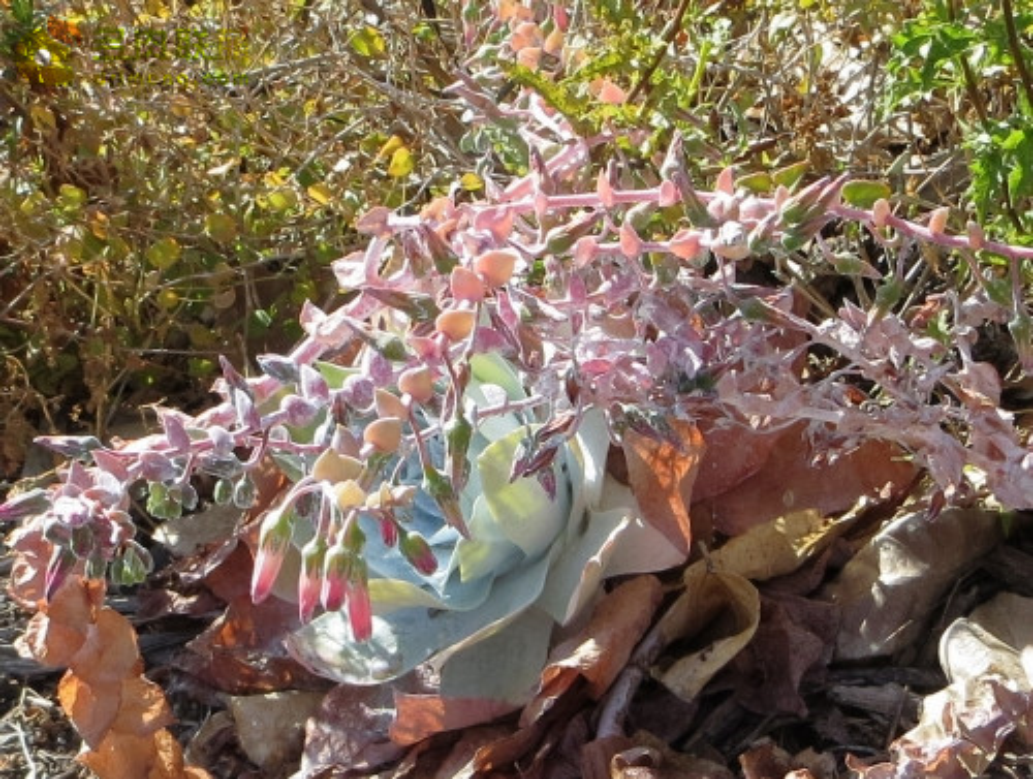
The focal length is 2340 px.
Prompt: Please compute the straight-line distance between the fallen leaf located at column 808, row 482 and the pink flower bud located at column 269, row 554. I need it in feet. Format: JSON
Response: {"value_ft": 1.3}

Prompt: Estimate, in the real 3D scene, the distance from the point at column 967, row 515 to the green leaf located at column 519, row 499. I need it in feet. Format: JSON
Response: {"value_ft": 0.9}

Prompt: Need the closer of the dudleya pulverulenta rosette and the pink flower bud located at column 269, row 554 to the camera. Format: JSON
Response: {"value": "pink flower bud"}

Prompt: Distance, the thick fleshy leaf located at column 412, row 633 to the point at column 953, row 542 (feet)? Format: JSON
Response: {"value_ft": 1.0}

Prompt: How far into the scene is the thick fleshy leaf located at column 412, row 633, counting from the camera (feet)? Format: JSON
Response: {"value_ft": 4.2}

